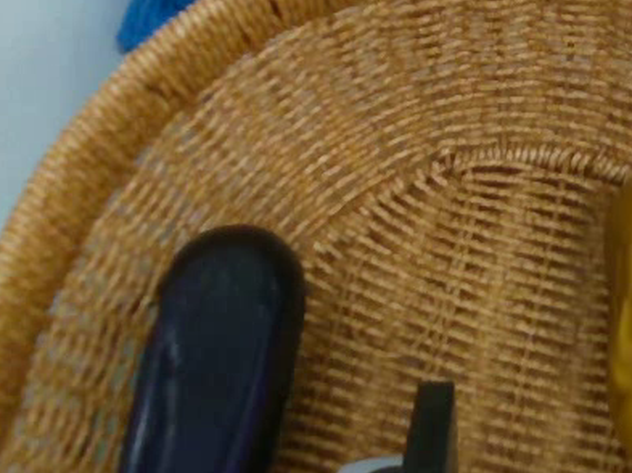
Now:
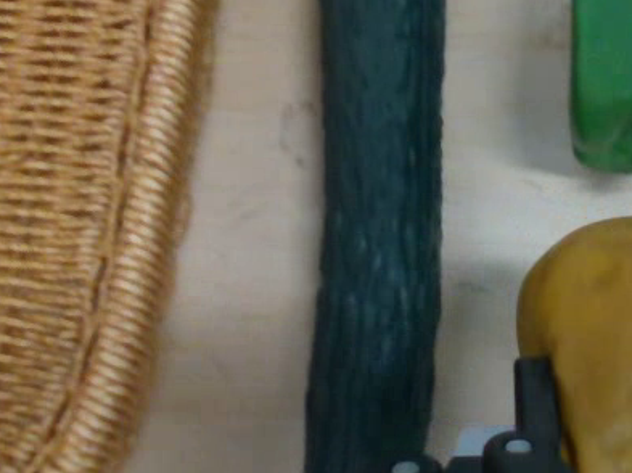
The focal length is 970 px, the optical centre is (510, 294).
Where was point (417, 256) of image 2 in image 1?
out of view
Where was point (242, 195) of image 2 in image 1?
out of view
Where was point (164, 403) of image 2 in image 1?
out of view
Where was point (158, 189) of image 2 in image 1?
out of view
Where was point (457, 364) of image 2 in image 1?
out of view
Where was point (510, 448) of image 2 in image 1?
on the gripper
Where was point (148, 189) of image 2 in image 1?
out of view
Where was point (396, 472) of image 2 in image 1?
on the gripper
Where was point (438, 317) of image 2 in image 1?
out of view
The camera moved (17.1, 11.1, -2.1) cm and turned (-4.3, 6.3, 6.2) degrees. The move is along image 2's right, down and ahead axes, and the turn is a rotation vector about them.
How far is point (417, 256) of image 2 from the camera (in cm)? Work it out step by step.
Match in image 1: out of view, so can't triangulate
Estimated depth: about 27.3 cm
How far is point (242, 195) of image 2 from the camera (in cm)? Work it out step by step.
Match in image 1: out of view, so can't triangulate
Estimated depth: about 30.6 cm
